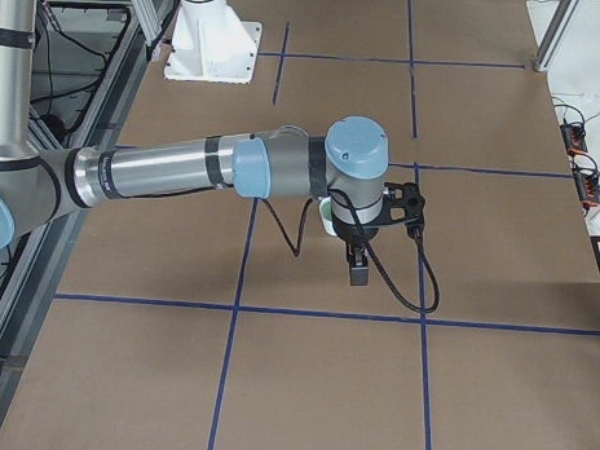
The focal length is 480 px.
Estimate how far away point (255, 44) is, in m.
1.480
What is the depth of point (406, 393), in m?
0.924
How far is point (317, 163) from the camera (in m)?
0.579
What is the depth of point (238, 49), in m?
1.458
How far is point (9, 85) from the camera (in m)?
0.580
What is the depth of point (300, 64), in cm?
145.1
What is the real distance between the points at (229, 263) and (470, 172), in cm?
64.0
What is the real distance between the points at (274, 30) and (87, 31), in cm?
162.5
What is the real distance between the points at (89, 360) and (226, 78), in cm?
81.7
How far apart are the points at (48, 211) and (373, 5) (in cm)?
126.3
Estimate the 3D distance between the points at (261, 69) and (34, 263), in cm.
126.9
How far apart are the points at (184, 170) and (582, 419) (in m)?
0.857
